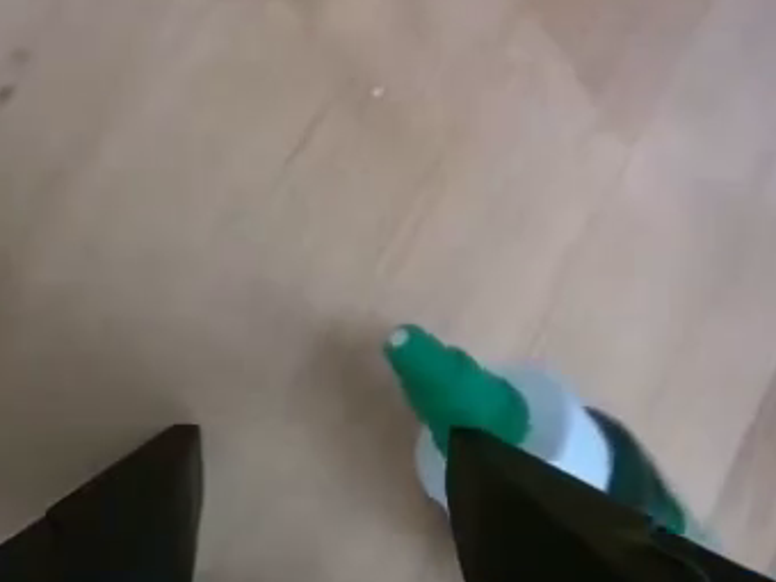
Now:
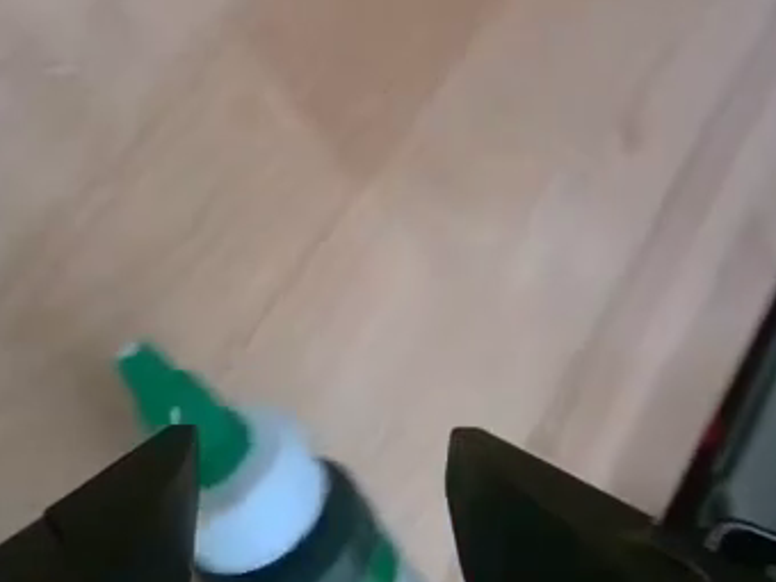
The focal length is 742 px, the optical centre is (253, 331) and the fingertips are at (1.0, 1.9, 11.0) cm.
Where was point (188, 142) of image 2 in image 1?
[488, 133]
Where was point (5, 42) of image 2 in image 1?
[330, 74]
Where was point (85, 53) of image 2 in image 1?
[397, 65]
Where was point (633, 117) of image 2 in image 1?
out of view
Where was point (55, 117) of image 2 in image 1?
[378, 139]
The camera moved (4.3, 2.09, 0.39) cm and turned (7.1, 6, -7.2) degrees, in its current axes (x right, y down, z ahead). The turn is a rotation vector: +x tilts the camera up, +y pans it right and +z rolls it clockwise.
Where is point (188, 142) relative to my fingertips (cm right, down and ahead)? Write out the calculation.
Same point in image 1: (488, 133)
Lens distortion: small
With the camera's turn undone = (488, 133) rotated by (-7.1, -6, 7.2) degrees = (417, 257)
Disparity in x = 417 - 188 = 229 px
Pixels from centre = 417 - 253 = 164 px
Depth = (focal length * move right - pixels from centre * move ahead) / disparity = (742 * 4.3 - 164 * 0.39) / 229 = (3190.6 - 63.96) / 229 = 3126.64 / 229 = 13.7 cm
Right of the camera = (x - centre x) * depth / focal length = (188 - 253) * 13.7 / 742 = -1.2 cm
Down from the camera = (y - centre y) * depth / focal length = (142 - 331) * 13.7 / 742 = -3.5 cm
Offset = (right, down, depth) - fingertips = (-1.2, -3.5, 13.7) - (1.0, 1.9, 11.0) = (-2.2, -5.4, 2.7) cm
Between the fingers? no
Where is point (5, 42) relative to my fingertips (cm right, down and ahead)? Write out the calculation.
Same point in image 1: (330, 74)
Lens distortion: small
With the camera's turn undone = (330, 74) rotated by (-7.1, -6, 7.2) degrees = (276, 181)
Disparity in x = 276 - 5 = 271 px
Pixels from centre = 276 - 253 = 23 px
Depth = (focal length * move right - pixels from centre * move ahead) / disparity = (742 * 4.3 - 23 * 0.39) / 271 = (3190.6 - 8.97) / 271 = 3181.63 / 271 = 11.7 cm
Right of the camera = (x - centre x) * depth / focal length = (5 - 253) * 11.7 / 742 = -3.9 cm
Down from the camera = (y - centre y) * depth / focal length = (42 - 331) * 11.7 / 742 = -4.6 cm
Offset = (right, down, depth) - fingertips = (-3.9, -4.6, 11.7) - (1.0, 1.9, 11.0) = (-4.9, -6.5, 0.7) cm
Between the fingers? no
